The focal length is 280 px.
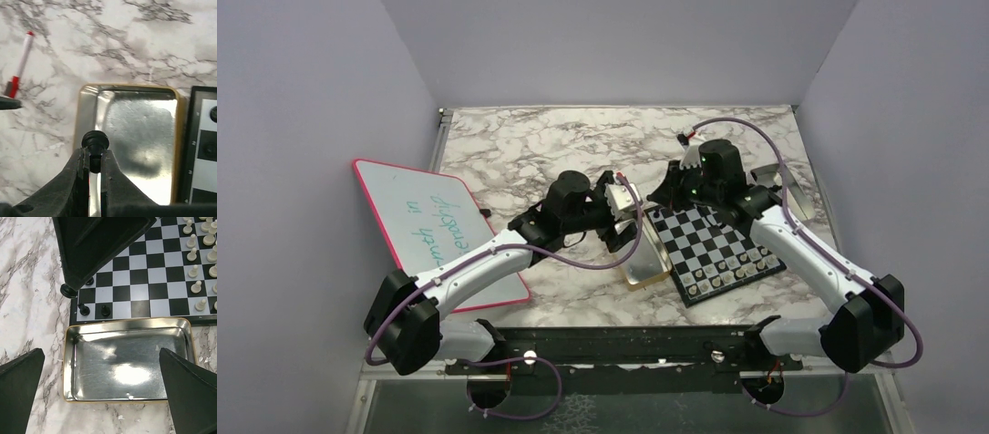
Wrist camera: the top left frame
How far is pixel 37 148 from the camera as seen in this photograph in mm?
404

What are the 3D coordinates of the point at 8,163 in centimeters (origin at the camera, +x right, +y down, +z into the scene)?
(-15.6, 8.6, 42.6)

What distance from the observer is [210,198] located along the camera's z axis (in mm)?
285

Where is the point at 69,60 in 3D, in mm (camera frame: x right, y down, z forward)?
(-56, -68, 396)

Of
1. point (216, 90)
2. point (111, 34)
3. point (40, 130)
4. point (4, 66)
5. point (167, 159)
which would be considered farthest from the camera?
point (4, 66)

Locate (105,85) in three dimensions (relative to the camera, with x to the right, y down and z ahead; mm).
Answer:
(-3, -28, 341)

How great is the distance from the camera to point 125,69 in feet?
1.17

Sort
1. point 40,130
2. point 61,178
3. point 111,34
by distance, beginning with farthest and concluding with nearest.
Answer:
point 40,130 → point 111,34 → point 61,178

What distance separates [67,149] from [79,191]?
296 millimetres

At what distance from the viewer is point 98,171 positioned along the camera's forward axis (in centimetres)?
10.7

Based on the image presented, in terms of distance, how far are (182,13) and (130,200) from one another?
302 millimetres

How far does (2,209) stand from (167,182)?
1.002ft

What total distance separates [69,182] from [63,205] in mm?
20

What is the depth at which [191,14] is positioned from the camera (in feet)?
1.08

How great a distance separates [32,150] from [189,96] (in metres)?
0.24

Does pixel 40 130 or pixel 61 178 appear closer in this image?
pixel 61 178

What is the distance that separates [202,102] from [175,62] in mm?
61

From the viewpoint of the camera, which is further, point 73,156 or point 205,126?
point 205,126

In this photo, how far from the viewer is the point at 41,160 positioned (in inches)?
15.75

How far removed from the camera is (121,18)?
367 millimetres

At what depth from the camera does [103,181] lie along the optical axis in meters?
0.10

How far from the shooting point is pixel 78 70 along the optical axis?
38.8 cm

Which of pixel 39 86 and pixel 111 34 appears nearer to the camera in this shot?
pixel 111 34
